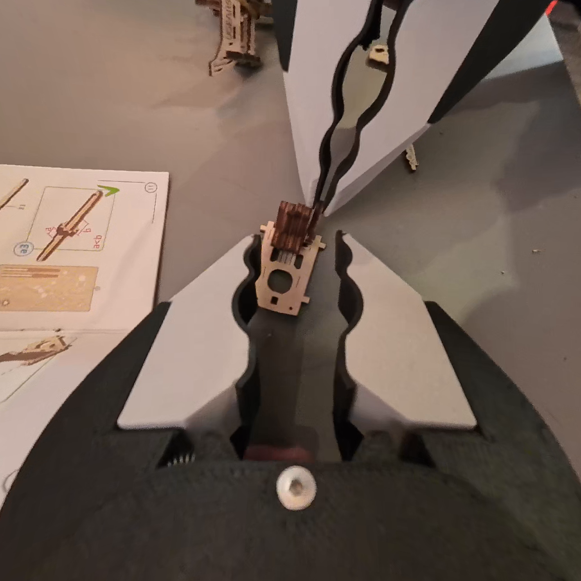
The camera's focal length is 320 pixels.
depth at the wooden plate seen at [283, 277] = 16.9 cm
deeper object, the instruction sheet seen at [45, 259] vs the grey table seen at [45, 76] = the grey table
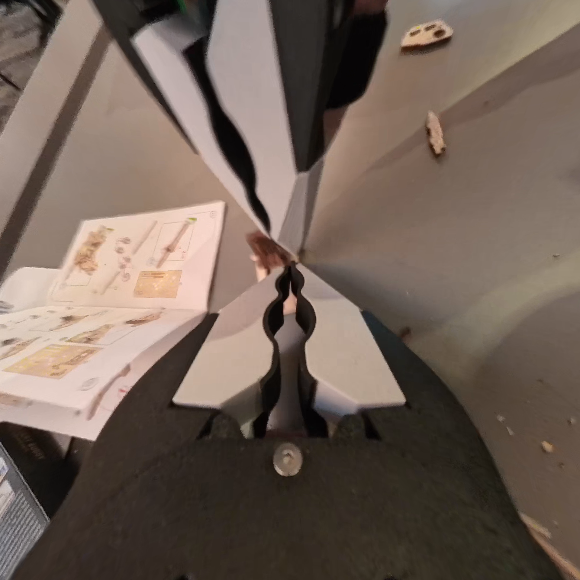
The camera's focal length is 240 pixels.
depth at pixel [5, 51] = 270.6 cm
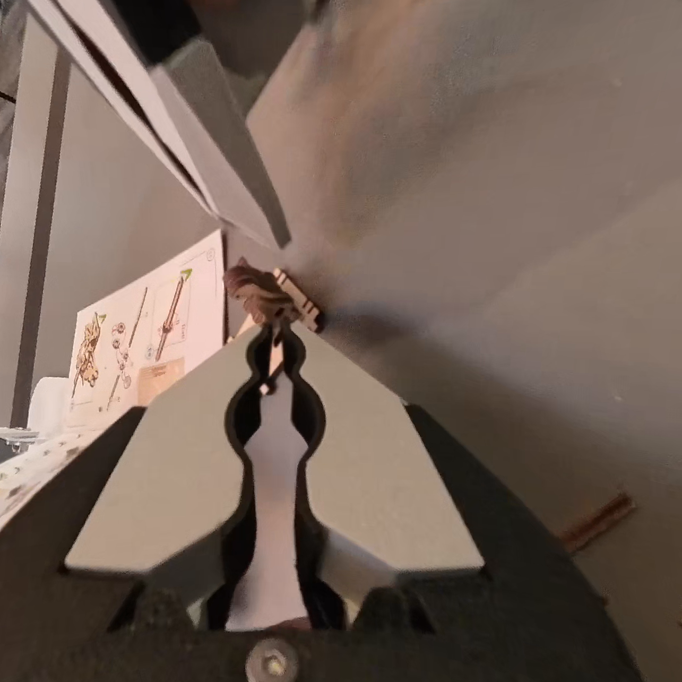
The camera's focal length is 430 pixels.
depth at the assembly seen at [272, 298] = 14.9 cm
